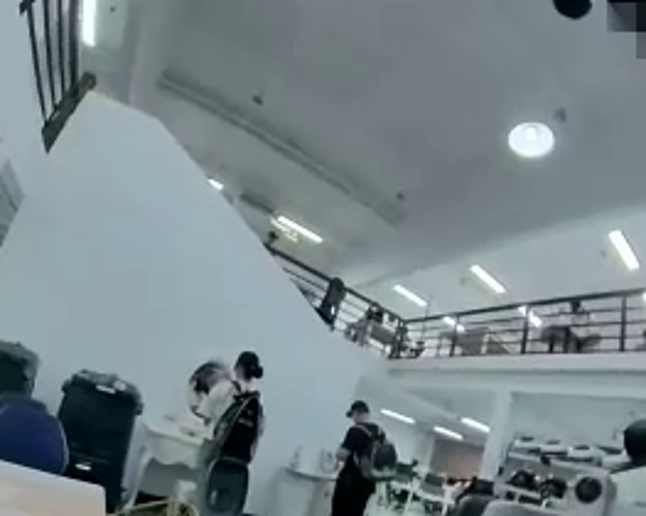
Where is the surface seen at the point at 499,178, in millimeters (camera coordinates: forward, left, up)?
(5251, -2484, 1218)

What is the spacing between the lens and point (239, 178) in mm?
7072

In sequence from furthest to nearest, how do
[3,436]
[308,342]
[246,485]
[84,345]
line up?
[308,342] → [84,345] → [246,485] → [3,436]

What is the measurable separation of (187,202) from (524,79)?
3.95 meters

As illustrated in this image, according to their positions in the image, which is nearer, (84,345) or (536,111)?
(84,345)

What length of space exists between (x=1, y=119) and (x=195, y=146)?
191.90 inches

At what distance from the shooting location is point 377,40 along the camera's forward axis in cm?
442.7

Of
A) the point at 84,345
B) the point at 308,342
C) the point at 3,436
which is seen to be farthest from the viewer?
the point at 308,342

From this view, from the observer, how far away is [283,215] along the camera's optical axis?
24.841 feet

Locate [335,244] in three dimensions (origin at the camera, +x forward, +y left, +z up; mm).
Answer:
(7652, -247, 278)

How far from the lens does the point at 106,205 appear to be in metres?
3.15

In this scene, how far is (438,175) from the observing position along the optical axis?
564.8 centimetres

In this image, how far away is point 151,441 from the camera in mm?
2512

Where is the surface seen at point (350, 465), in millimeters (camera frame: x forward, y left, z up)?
(2959, -271, -1839)

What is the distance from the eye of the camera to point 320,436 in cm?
372.8

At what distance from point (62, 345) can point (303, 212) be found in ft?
17.20

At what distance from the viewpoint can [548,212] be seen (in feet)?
17.26

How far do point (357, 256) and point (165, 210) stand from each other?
4.61 metres

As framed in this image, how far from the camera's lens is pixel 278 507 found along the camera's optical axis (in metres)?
3.03

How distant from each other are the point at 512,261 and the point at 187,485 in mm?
5708

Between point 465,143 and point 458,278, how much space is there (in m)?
2.60

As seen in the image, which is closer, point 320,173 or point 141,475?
point 141,475

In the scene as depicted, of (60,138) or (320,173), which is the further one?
(320,173)
